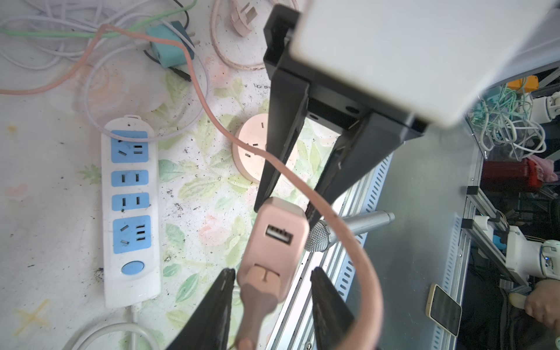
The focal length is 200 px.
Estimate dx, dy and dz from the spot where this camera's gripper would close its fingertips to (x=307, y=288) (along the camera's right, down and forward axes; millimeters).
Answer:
(61, 144, 248)

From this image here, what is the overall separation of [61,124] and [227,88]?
0.20m

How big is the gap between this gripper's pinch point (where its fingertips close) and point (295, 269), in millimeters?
14

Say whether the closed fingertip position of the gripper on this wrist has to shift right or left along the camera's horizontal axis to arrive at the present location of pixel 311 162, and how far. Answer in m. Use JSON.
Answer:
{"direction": "right", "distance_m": 0.074}

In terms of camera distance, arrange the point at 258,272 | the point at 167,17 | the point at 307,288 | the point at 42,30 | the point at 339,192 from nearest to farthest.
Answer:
the point at 258,272 → the point at 339,192 → the point at 42,30 → the point at 167,17 → the point at 307,288

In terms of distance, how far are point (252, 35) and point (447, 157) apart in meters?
0.66

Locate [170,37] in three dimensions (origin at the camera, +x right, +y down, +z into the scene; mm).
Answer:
(-130, -155, 250)

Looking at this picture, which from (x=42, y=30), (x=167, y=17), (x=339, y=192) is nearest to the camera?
(x=339, y=192)

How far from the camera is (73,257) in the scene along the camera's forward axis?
21.4 centimetres

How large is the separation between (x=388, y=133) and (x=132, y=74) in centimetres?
30.0

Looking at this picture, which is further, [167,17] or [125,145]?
[167,17]

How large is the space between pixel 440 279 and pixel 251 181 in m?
0.60

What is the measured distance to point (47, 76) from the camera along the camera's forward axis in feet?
0.71

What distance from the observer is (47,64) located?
21.6 centimetres

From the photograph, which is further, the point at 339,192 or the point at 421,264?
the point at 421,264

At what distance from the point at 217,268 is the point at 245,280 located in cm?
22.1

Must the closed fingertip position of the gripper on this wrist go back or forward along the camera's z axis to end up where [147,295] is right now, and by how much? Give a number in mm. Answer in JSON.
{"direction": "forward", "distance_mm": 123}

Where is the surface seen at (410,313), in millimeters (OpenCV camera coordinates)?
(325, 320, 464)

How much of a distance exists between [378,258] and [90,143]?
532 millimetres

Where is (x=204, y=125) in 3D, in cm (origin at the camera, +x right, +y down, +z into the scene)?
(-10.1, -5.8, 28.7)

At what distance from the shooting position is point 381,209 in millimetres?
449

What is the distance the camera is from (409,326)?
0.46 meters

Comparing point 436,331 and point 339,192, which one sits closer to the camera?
point 339,192

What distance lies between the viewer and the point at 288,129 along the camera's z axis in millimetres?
107

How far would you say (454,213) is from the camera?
23.69 inches

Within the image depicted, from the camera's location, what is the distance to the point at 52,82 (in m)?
0.22

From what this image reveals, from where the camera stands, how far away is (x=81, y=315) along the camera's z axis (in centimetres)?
21.2
